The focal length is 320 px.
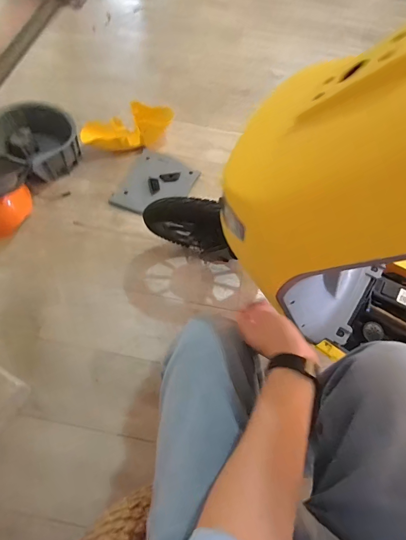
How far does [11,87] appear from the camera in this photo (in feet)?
4.517

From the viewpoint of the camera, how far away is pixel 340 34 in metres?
1.739

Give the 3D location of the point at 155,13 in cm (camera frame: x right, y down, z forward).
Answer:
(-25.1, -135.8, 169.8)

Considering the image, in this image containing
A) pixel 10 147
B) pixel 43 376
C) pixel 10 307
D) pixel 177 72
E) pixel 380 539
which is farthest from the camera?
pixel 177 72

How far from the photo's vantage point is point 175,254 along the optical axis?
1.053m

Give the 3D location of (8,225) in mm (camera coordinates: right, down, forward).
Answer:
(-642, -147, 1059)

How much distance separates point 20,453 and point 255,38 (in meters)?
2.101

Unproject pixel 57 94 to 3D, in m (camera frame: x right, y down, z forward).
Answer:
(-0.642, -0.777, 1.416)

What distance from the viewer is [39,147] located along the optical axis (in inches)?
47.23

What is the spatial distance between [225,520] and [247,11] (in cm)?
220.4

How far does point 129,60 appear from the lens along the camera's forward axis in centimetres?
151.8

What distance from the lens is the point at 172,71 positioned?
1.452m

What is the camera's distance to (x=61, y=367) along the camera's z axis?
2.896 ft

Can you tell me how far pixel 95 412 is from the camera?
0.864 meters

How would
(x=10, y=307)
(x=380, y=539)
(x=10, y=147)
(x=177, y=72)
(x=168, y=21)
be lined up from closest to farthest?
(x=380, y=539) < (x=10, y=307) < (x=10, y=147) < (x=177, y=72) < (x=168, y=21)

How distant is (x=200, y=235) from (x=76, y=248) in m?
0.450

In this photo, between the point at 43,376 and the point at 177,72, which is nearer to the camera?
the point at 43,376

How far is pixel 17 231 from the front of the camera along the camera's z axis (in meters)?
1.077

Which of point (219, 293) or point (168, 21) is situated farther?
point (168, 21)

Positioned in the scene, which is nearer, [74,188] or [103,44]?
[74,188]

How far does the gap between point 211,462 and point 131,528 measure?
24.5 cm

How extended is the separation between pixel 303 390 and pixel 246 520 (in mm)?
141

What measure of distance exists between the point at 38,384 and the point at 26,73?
134.9cm
